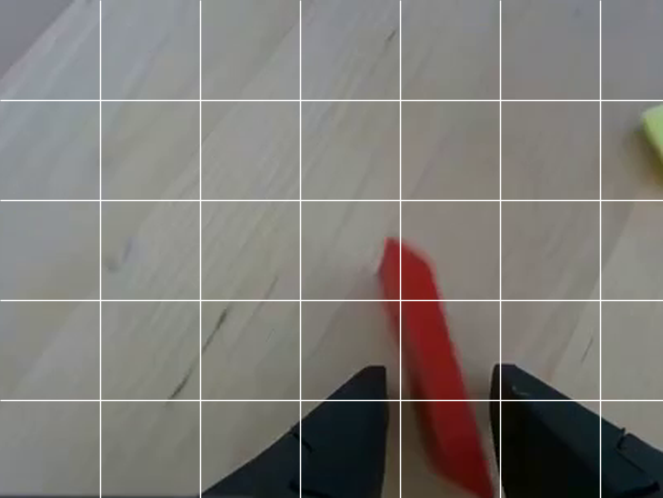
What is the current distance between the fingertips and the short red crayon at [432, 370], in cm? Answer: About 1.4 cm.
